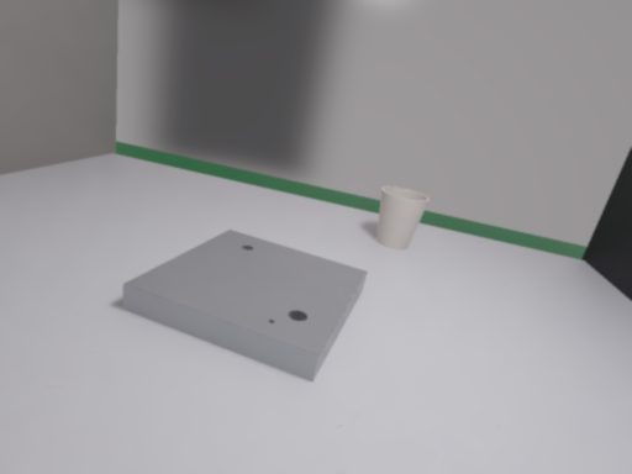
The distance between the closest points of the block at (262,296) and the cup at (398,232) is 8.0 inches.
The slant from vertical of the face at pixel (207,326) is 0 deg.
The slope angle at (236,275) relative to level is 0 deg.
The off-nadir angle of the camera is 70 deg.
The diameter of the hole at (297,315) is 0.8 inches.
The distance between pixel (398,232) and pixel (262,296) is 14.6 inches.
